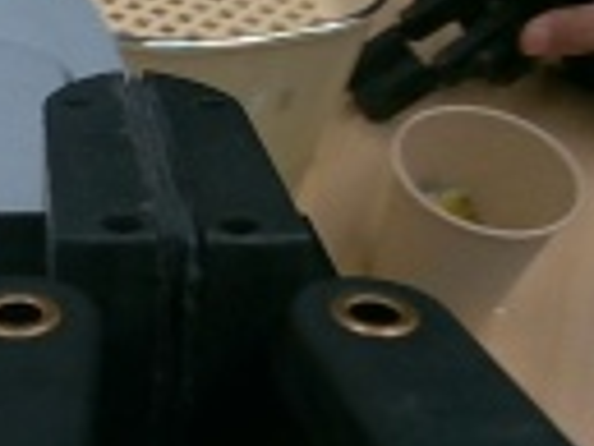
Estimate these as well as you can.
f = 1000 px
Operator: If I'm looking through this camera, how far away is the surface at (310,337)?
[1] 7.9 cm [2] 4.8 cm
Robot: [1] 7.9 cm
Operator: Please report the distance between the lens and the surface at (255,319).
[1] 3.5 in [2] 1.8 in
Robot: [1] 3.5 in
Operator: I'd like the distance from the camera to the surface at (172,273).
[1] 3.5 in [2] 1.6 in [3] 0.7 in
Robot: [1] 3.5 in
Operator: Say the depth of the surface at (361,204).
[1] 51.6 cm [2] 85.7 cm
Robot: [1] 51.6 cm
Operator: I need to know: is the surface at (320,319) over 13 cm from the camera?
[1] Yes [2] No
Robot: [2] No
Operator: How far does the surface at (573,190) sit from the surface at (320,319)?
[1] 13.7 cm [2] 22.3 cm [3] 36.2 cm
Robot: [3] 36.2 cm
